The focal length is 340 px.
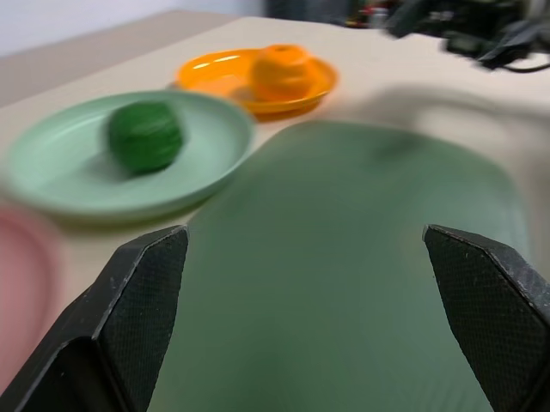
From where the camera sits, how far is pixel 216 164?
282 millimetres

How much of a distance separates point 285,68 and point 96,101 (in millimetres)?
191

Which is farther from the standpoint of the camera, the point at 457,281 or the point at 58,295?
the point at 58,295

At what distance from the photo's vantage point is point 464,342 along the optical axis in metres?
0.081

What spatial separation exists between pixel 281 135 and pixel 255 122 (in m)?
0.040

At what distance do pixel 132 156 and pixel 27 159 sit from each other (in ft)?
0.297

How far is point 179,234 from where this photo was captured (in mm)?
93

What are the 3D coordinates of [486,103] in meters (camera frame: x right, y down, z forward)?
(0.243, -0.120, 0.384)

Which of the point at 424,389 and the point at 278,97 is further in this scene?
the point at 278,97

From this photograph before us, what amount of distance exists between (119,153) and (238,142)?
0.323ft

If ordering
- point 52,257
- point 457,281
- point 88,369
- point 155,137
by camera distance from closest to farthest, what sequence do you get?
point 88,369
point 457,281
point 52,257
point 155,137

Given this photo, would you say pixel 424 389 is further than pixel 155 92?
No

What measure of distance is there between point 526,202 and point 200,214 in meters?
0.238

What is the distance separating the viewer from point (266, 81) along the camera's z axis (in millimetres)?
355

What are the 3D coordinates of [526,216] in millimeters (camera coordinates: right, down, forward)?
(177, 6, 236)

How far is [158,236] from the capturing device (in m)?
0.084

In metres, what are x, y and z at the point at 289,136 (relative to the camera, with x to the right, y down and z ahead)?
(0.014, -0.069, 0.327)

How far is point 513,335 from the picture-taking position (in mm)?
64

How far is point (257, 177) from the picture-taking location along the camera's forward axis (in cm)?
27.1

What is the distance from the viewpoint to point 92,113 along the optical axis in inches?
12.89

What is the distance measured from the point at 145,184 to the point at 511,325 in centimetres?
24.9

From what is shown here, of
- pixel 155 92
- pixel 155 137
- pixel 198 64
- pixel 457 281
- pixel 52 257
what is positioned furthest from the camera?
pixel 198 64

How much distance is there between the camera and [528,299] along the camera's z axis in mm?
61
